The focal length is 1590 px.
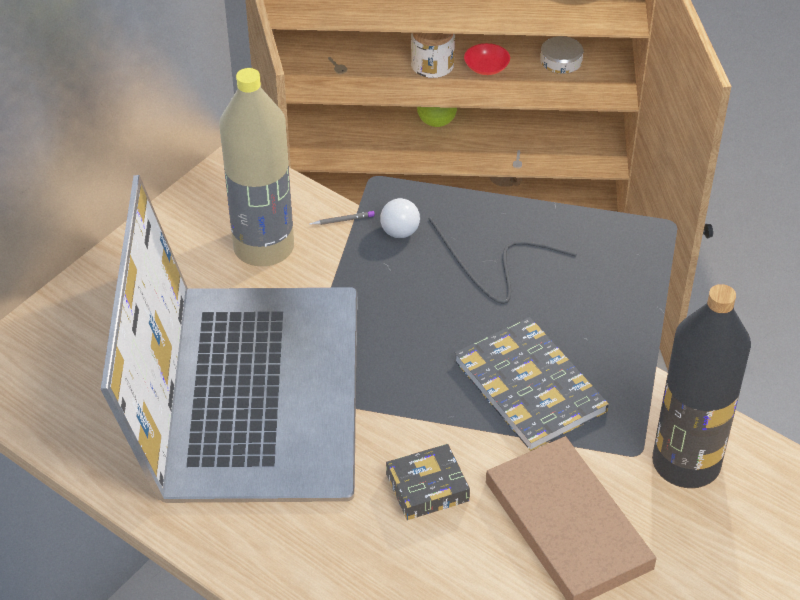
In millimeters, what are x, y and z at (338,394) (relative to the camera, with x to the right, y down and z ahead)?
(-81, 124, 2082)

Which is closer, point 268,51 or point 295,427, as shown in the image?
point 295,427

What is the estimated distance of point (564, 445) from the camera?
200.6cm

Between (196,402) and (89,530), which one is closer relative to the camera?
(196,402)

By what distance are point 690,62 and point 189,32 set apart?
0.957 m

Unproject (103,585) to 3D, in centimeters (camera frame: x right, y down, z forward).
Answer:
(-51.5, 49.5, 276.0)

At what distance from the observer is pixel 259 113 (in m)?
2.076

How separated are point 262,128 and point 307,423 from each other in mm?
390

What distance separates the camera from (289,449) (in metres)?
2.022

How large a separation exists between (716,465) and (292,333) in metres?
0.590

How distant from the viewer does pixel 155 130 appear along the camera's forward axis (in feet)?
7.471

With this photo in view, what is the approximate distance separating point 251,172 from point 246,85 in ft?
0.423

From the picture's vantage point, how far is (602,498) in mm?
1951

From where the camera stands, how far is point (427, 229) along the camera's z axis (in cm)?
230.7

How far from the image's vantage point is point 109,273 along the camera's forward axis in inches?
88.54

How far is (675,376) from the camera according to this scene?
1.874 meters

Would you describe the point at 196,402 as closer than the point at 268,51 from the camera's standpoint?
Yes
